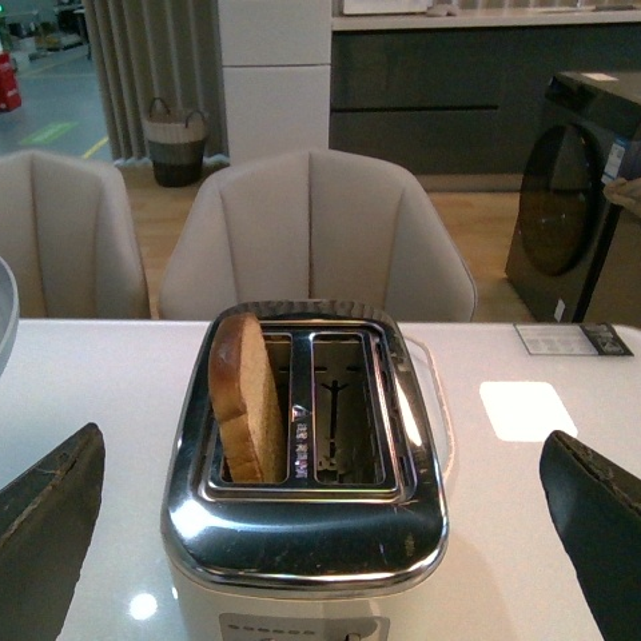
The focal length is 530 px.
Q1. How far must I translate sideways so my jaws align with the bread at (x=245, y=402)?
a: left by 26 millimetres
b: right by 26 millimetres
A1. a: left by 26 millimetres

Q2. Is the toaster at (x=305, y=508) less than 75 millimetres from the gripper's fingertips?
a: Yes
b: No
A2. b: No

Q3. In the approach direction, what's the distance between the fingertips and the bread at (x=245, y=402)?
a: 229 millimetres
b: 157 millimetres
A3. b: 157 millimetres

